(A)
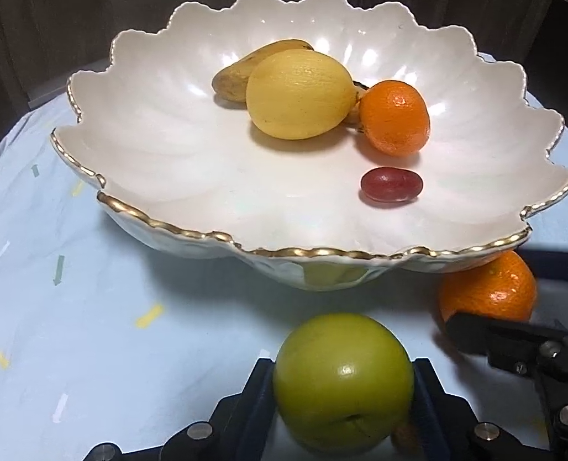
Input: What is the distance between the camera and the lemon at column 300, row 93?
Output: Approximately 6.7 inches.
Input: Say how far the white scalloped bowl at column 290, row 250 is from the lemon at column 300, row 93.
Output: Around 4.6 inches.
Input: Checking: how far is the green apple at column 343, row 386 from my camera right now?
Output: Looks like 3.4 inches.
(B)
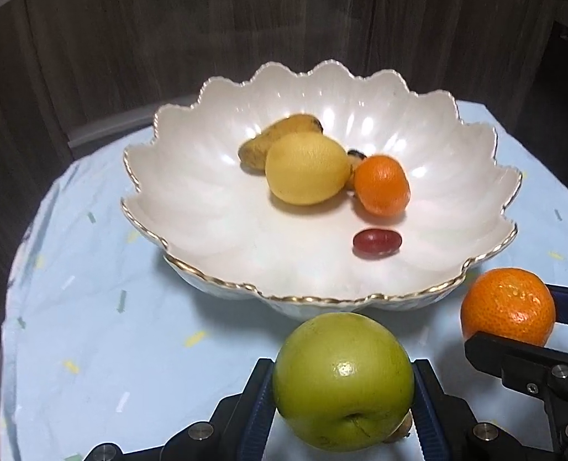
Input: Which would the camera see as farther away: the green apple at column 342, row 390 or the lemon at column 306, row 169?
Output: I'd go with the lemon.
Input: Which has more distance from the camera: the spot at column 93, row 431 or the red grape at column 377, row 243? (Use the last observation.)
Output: It would be the red grape at column 377, row 243.
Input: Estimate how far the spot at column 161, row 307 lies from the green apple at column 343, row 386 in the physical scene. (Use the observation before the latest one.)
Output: roughly 3.6 inches
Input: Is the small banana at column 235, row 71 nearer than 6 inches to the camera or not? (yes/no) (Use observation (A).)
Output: No.
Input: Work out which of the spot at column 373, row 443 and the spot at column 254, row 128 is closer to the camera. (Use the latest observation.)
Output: The spot at column 373, row 443 is in front.
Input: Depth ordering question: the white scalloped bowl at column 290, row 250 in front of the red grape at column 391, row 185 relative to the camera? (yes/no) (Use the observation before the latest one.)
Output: Yes.
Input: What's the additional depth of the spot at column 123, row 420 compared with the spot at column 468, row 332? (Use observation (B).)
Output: About 1.2 inches.
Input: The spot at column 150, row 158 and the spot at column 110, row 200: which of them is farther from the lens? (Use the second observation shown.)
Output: Farther: the spot at column 110, row 200
